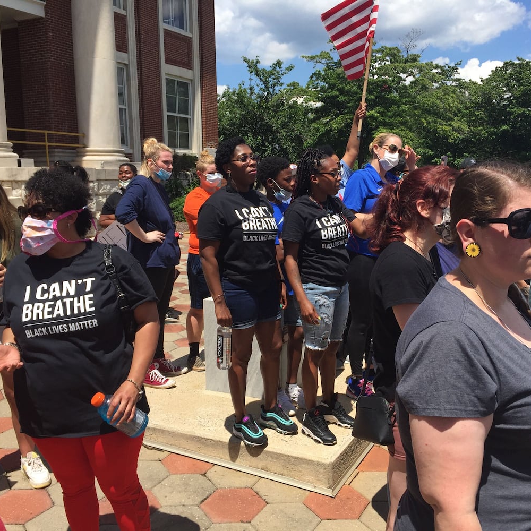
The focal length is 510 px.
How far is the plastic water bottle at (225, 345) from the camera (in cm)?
337.1
